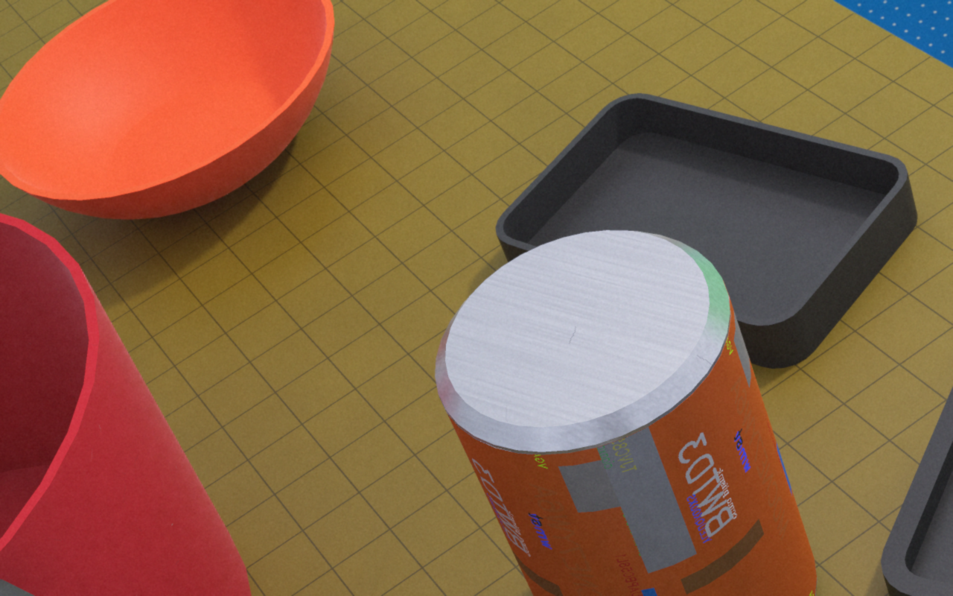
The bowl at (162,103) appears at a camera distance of 82.3 centimeters.
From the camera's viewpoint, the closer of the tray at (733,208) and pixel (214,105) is the tray at (733,208).
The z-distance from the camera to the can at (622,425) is 46.5 centimeters.
